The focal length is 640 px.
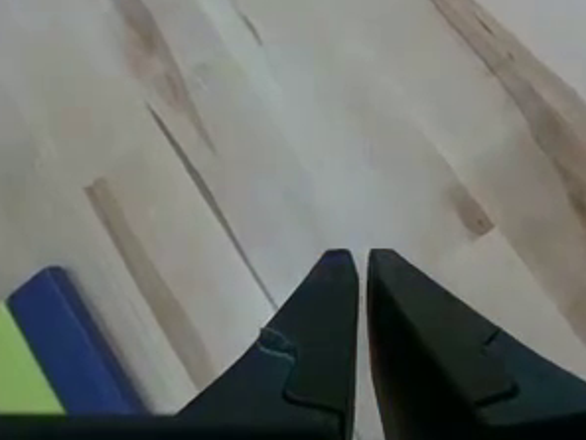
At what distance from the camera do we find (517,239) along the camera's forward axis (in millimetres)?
236

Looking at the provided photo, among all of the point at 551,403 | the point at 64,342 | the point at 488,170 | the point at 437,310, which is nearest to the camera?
the point at 551,403

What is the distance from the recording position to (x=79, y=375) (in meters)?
0.259

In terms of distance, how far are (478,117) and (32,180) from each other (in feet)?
0.634

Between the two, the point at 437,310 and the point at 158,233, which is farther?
the point at 158,233

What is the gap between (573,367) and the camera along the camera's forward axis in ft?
0.749

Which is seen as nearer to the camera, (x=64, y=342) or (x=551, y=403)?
(x=551, y=403)

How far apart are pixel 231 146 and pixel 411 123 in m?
0.074

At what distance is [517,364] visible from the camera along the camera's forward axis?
0.069 m

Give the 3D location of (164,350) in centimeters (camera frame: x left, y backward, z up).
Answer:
(5.2, -26.5, -5.2)

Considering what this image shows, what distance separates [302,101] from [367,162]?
0.037 metres

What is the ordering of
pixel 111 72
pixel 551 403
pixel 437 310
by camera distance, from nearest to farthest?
pixel 551 403 < pixel 437 310 < pixel 111 72

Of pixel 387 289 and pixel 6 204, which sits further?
pixel 6 204

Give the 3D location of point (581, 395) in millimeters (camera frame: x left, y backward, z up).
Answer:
(-28, -63, -17)

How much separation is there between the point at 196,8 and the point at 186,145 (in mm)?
61

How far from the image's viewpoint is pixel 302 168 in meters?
0.258

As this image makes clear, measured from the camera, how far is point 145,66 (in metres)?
0.279

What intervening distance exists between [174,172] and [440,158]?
110 millimetres

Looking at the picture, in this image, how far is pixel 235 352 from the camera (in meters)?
0.258

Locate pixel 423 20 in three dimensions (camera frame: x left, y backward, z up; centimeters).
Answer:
(-5.2, -25.2, 8.0)

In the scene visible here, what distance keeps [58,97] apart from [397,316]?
9.70 inches

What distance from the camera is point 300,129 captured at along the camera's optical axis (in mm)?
260

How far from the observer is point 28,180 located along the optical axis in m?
0.288
